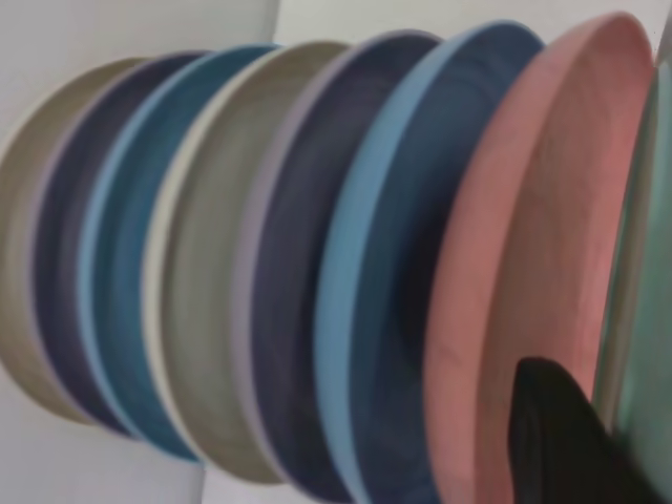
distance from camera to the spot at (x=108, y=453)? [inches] 18.4 in
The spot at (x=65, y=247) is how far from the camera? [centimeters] 25.7 cm
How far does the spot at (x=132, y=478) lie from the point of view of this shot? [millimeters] 483 mm
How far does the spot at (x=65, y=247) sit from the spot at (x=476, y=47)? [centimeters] 17.5 cm
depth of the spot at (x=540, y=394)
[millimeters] 110 mm
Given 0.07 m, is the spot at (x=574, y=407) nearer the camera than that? Nope
